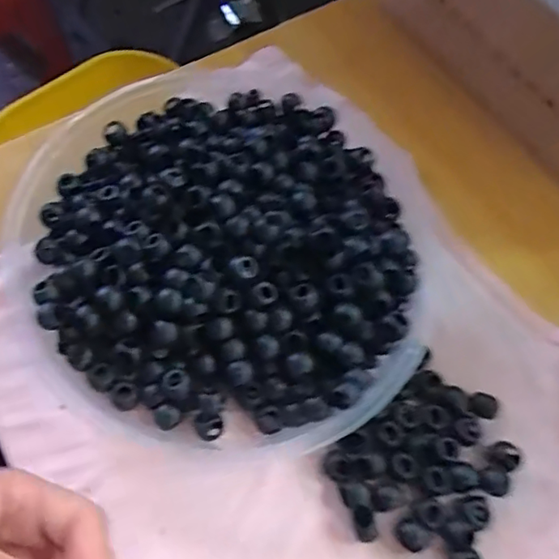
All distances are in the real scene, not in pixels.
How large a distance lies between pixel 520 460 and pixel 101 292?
232mm

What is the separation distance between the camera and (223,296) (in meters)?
0.288

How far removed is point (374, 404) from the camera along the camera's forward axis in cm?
27.8

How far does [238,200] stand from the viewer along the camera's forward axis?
0.306 metres

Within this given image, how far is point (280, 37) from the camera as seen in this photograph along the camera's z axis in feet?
1.382

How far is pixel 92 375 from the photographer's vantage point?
289mm

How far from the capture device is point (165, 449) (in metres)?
0.283

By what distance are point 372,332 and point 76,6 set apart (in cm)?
106.7

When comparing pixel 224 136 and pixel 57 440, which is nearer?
pixel 57 440

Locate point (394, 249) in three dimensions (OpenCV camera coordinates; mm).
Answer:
(61, -16, 307)

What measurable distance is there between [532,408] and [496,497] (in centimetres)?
5.4

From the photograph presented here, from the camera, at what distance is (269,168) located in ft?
1.052

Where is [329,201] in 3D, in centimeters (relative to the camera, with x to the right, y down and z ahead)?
(2.8, -4.6, 32.7)

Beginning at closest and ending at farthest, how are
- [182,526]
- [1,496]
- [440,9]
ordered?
[1,496]
[182,526]
[440,9]

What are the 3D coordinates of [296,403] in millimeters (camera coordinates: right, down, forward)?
(8, 64, 290)

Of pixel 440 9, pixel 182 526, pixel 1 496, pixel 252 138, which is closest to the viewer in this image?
pixel 1 496

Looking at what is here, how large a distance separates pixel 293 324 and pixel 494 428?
12.0cm

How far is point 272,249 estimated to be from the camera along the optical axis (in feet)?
0.967

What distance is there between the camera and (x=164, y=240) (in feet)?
0.962

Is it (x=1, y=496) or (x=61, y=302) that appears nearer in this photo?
(x=1, y=496)

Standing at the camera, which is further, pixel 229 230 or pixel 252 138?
pixel 252 138

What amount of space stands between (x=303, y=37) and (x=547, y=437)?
318 mm
